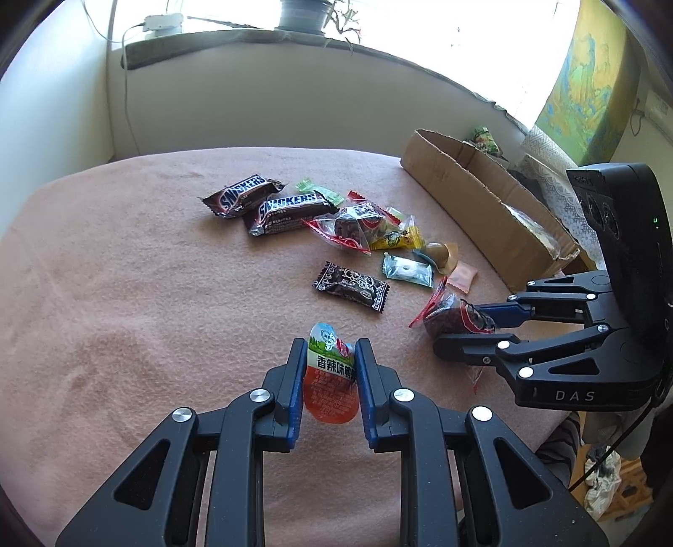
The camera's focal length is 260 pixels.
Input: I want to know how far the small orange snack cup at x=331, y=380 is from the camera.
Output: About 0.099 m
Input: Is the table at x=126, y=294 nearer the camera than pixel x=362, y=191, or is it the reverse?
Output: The table at x=126, y=294
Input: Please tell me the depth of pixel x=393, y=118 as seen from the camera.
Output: About 0.683 m
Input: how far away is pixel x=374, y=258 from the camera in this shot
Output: About 0.213 m
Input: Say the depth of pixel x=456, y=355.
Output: About 0.143 m
